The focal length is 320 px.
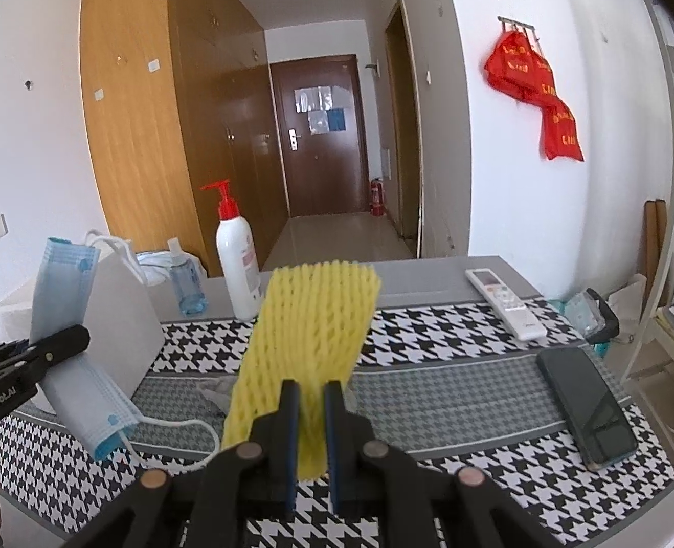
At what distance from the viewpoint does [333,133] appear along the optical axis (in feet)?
11.64

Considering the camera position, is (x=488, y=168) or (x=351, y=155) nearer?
(x=488, y=168)

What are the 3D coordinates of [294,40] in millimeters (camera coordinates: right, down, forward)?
(-435, -2874, 3024)

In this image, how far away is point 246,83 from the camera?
2297 mm

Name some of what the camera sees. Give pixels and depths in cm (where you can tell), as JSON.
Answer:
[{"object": "dark phone", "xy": [586, 406]}, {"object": "white pump bottle", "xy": [236, 262], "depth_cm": 40.5}, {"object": "white remote", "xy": [507, 303], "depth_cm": 39.2}, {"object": "houndstooth tablecloth", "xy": [438, 329], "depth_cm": 38.7}, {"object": "yellow foam net sleeve", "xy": [310, 329]}, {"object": "blue spray bottle", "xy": [185, 283], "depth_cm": 44.9}]

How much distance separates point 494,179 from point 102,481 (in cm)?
152.0

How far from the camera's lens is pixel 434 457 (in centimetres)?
22.1

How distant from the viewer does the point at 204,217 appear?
1499 millimetres

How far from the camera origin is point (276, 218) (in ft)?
10.72

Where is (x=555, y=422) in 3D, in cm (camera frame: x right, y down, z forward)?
(21.9, 13.6, 22.7)

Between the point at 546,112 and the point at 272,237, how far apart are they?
2.51m

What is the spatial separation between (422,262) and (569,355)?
0.33 meters

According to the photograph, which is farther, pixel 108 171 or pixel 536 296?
pixel 108 171

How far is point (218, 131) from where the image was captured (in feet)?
5.55

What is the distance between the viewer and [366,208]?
3.93 meters

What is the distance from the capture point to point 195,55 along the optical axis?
4.284ft

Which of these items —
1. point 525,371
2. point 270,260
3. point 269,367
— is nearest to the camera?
point 269,367

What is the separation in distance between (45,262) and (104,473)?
224mm
